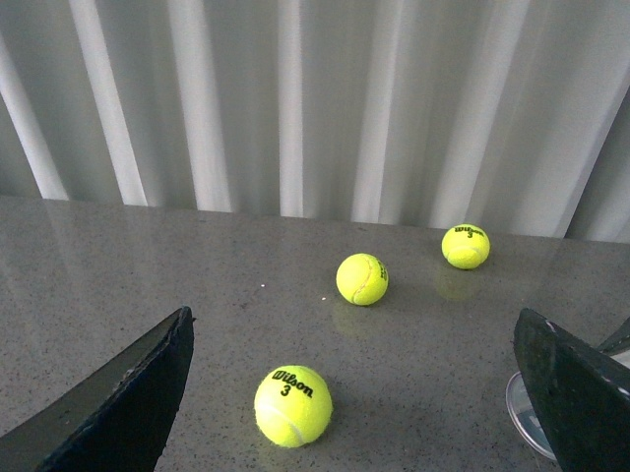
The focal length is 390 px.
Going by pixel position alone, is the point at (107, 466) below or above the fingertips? below
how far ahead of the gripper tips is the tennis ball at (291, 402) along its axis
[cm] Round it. roughly 14 cm
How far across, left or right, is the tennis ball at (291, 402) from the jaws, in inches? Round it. 1 in left
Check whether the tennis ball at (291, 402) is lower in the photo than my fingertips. yes
